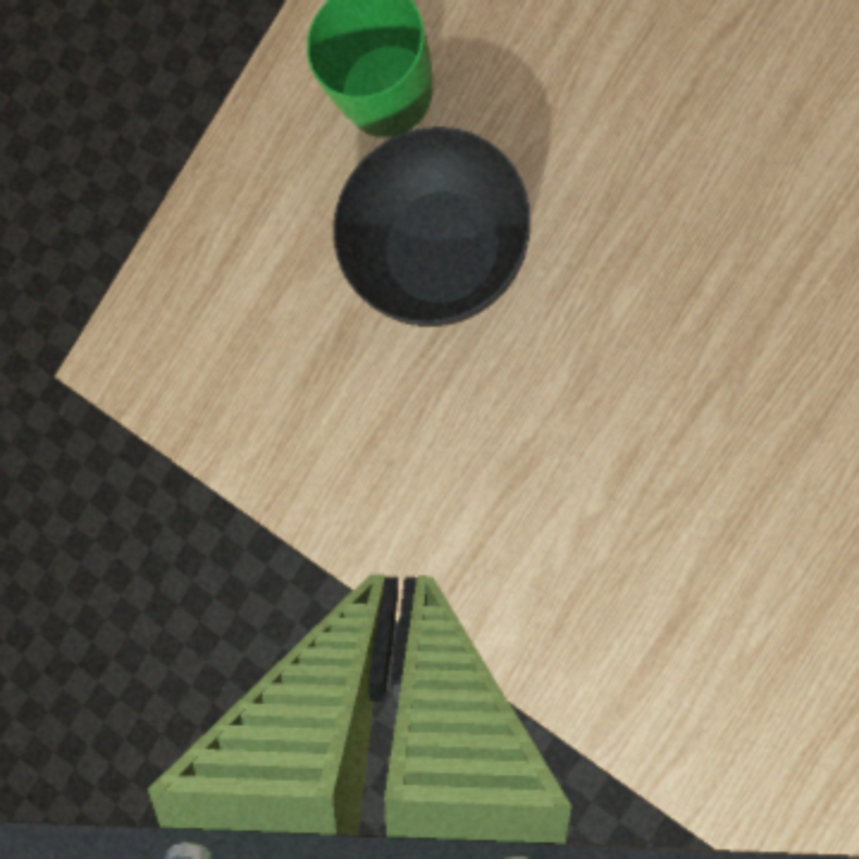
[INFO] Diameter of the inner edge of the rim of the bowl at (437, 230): 11cm
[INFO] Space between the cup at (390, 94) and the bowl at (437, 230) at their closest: 2cm
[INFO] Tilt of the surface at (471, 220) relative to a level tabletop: 0 degrees
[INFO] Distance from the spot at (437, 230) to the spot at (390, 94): 8cm
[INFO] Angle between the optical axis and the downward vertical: 12 degrees
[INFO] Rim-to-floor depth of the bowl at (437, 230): 4cm
